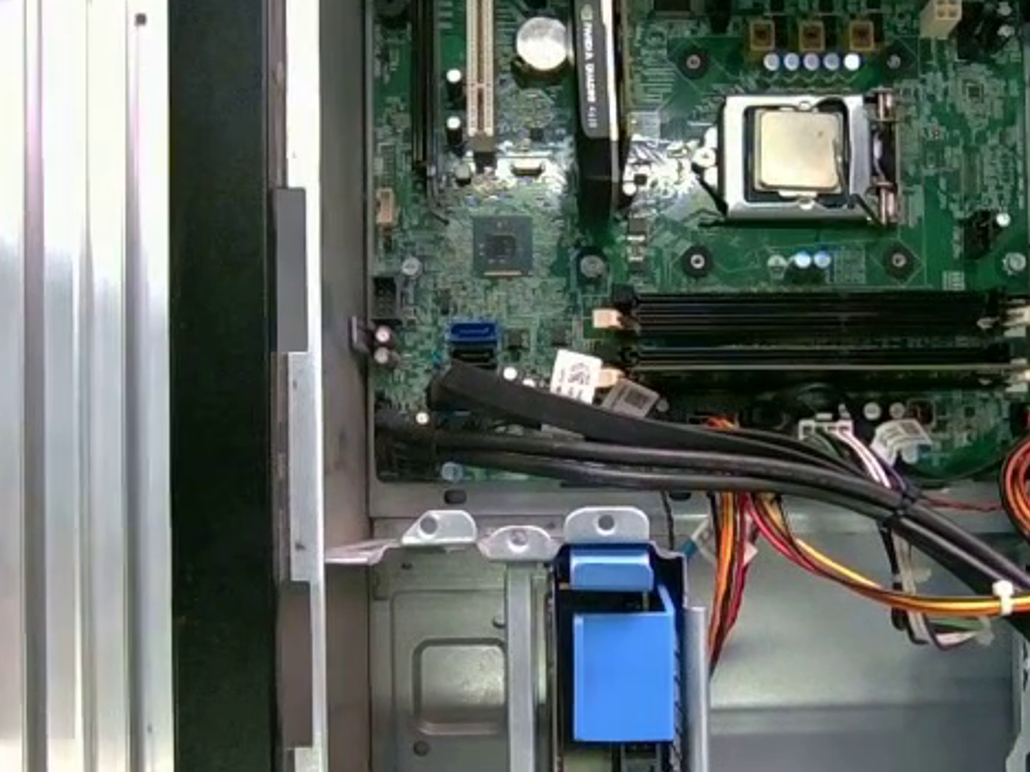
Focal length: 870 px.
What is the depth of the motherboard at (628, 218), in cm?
32.1
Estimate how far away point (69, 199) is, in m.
0.334
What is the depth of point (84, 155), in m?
0.334
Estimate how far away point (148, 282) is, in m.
0.334
